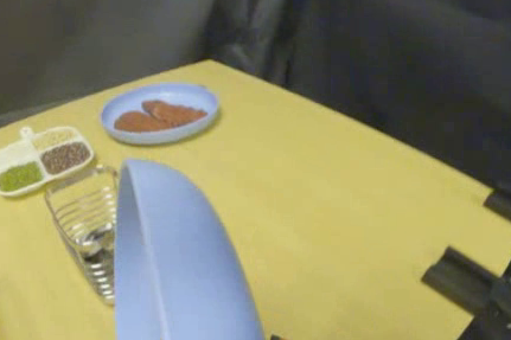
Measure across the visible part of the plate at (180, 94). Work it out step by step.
Physical span ~ 21.3 cm
Opposite edges: (101, 121), (219, 106)
Apparent span = sqrt((219 - 101)**2 + (121 - 106)**2) = 119 px
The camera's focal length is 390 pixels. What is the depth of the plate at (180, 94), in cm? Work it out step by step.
Distance from the camera = focal length * physical span / apparent span = 390 * 21.3 / 119 = 69.8 cm
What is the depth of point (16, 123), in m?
0.686
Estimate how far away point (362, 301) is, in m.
0.347
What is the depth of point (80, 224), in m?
0.445
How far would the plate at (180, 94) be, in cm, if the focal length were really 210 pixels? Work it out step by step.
Distance from the camera = focal length * physical span / apparent span = 210 * 21.3 / 119 = 37.6 cm
